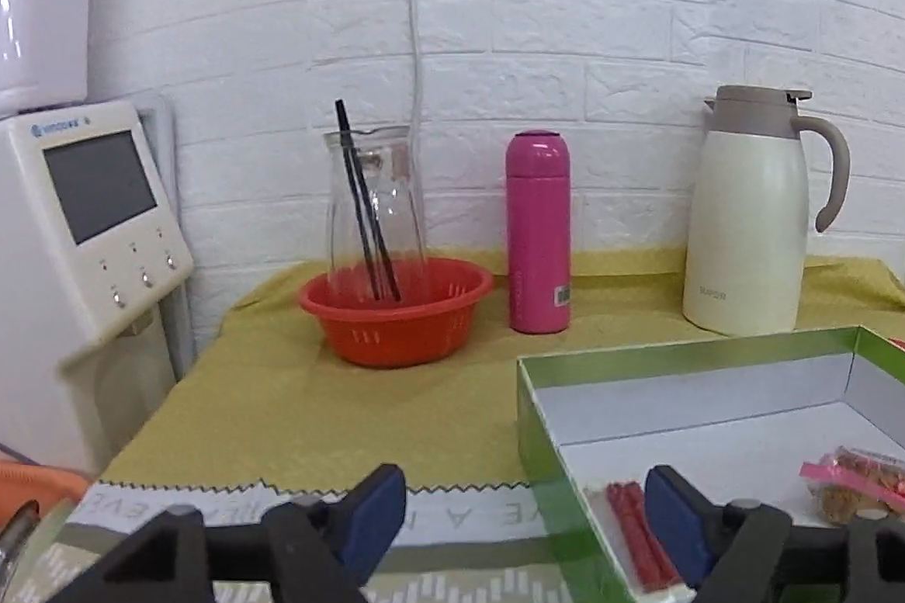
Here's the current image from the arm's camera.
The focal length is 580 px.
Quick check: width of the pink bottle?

About 6.1cm.

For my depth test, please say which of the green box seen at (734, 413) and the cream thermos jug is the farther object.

The cream thermos jug.

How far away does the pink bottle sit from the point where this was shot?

That's 52.8cm.

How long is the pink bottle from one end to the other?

I'd guess 20.1cm.

